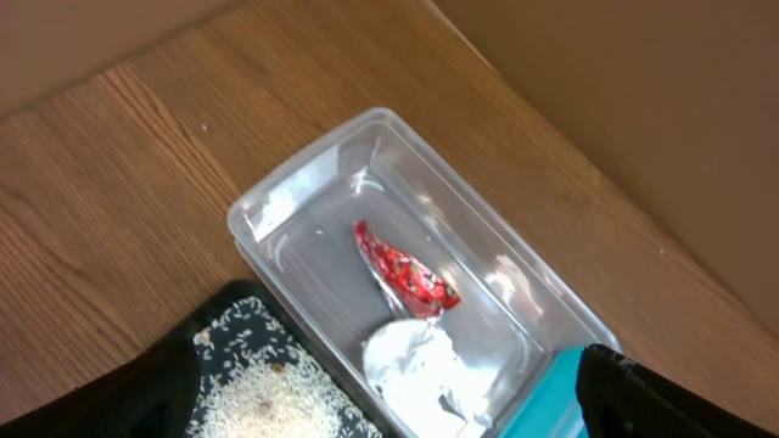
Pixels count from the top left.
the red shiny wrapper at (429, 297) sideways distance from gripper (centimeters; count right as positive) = 4
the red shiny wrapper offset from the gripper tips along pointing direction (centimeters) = 26
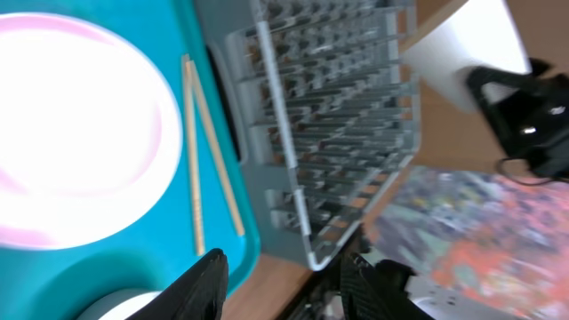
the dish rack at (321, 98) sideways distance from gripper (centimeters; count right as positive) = 6
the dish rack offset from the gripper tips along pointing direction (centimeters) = 42
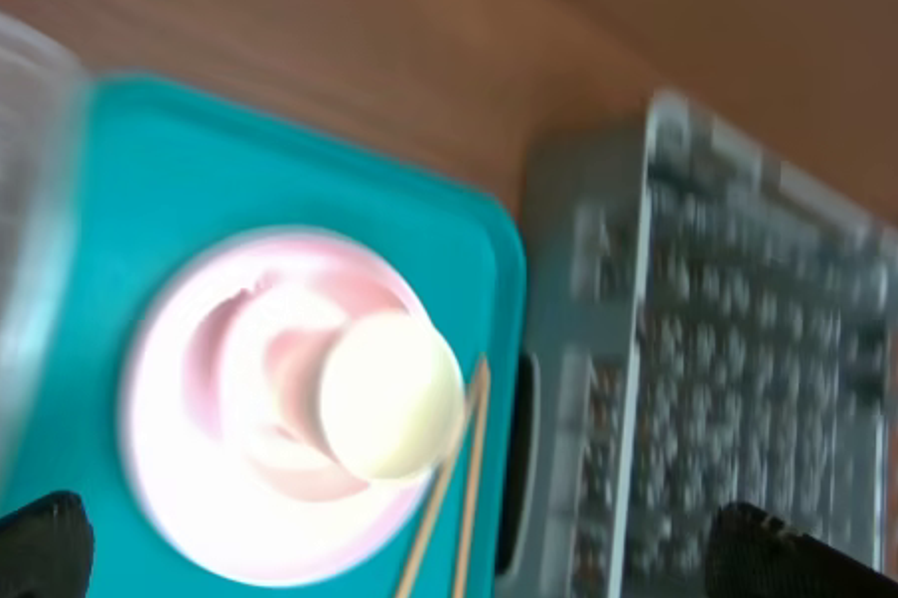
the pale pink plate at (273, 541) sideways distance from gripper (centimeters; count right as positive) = -7
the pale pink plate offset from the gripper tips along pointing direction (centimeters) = 18
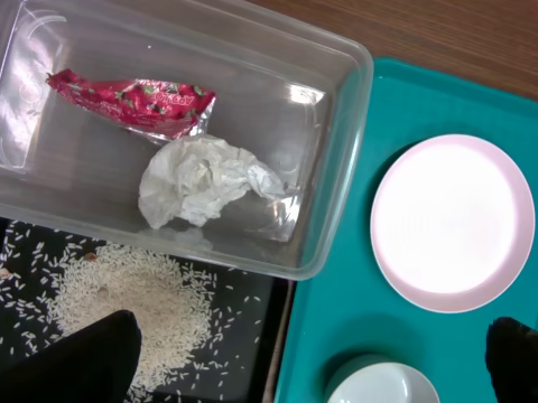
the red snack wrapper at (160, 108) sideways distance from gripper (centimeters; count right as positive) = -14
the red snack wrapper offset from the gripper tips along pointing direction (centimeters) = 26
